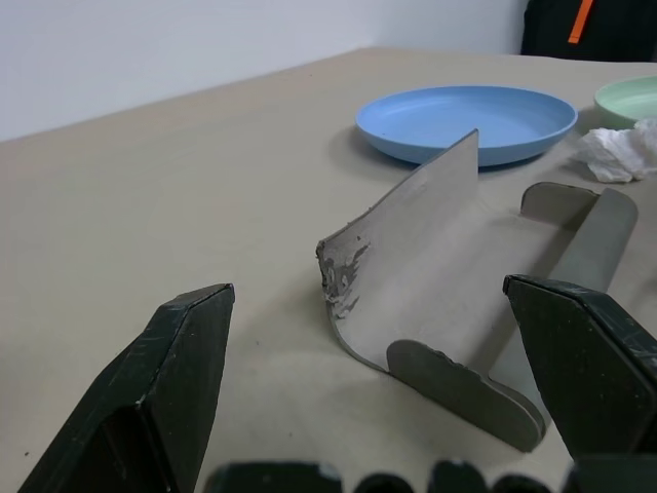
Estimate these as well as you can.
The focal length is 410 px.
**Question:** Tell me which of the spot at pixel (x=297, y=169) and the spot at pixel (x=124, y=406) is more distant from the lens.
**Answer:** the spot at pixel (x=297, y=169)

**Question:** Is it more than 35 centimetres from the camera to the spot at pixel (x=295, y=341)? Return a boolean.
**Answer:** false

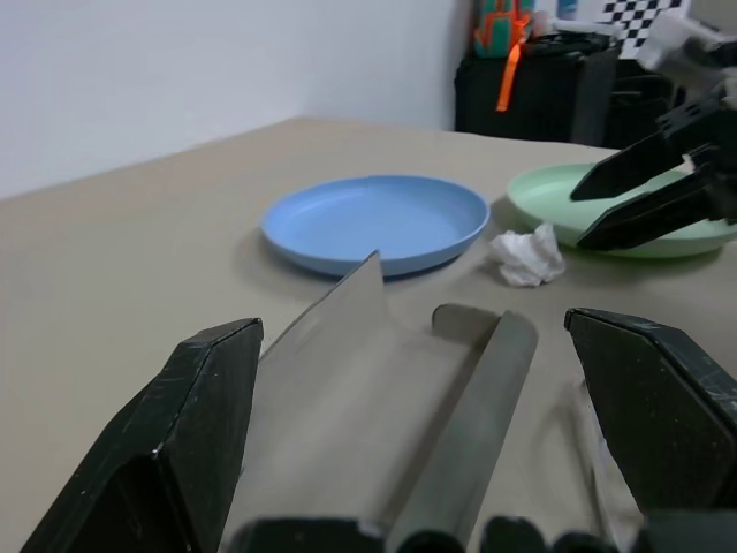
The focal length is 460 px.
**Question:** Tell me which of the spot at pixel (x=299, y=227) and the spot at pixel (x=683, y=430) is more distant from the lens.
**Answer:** the spot at pixel (x=299, y=227)

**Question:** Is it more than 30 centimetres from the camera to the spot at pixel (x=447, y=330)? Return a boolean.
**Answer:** false

